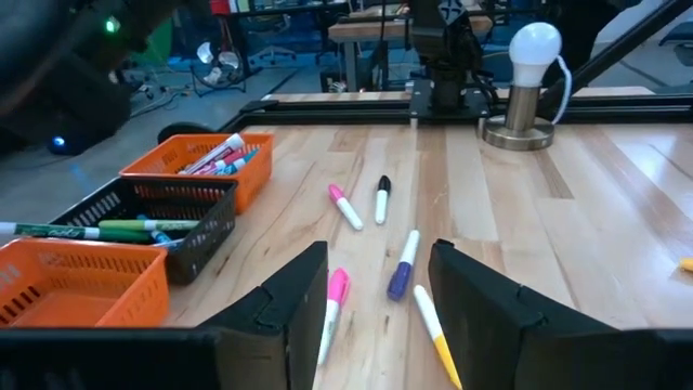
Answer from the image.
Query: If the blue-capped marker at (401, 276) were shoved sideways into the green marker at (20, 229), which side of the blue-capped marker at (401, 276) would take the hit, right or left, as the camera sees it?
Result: Left
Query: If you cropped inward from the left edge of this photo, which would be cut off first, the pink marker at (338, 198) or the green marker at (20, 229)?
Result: The green marker
